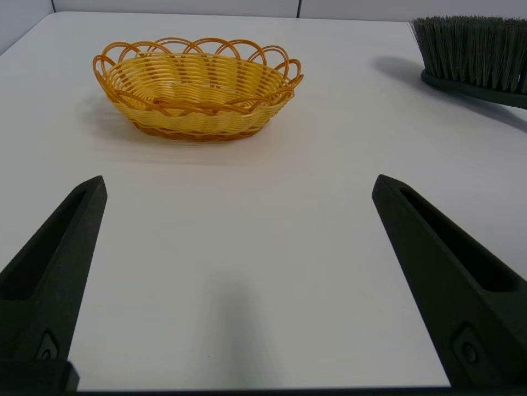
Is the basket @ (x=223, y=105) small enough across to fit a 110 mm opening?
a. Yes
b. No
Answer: b
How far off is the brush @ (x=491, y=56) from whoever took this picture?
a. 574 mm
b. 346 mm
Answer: b
